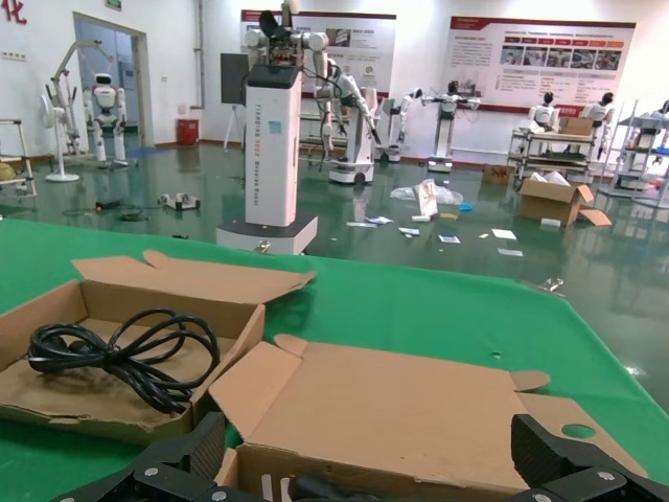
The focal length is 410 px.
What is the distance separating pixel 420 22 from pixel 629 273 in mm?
4568

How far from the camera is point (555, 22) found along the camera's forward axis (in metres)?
5.59

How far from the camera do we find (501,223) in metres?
4.19

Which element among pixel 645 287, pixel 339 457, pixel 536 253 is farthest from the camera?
pixel 536 253

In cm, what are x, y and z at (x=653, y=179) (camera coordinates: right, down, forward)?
(412.2, -96.4, 526.3)

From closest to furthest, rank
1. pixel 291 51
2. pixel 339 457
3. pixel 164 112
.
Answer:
1. pixel 339 457
2. pixel 291 51
3. pixel 164 112

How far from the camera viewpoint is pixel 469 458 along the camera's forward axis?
1.032ft

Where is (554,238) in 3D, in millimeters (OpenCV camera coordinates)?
(2060, -138, 3851)

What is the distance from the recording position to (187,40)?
6.66m

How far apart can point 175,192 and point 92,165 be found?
1.93 metres

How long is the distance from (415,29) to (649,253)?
14.141 ft

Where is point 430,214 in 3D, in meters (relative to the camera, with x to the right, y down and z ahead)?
(0.963, -0.398, 4.233)

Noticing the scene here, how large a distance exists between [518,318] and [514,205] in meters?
4.79

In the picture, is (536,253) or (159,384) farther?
(536,253)

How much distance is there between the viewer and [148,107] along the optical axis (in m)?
6.20

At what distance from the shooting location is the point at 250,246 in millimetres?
2484

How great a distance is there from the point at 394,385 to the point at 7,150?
5.37 metres

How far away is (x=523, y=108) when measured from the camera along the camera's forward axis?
5.95 metres

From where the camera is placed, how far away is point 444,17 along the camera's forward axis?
5.80 metres

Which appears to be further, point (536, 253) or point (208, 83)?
point (208, 83)

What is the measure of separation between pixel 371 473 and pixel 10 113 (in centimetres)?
581.4

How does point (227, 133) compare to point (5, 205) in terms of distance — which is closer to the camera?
point (5, 205)

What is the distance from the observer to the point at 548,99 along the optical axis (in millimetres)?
5810
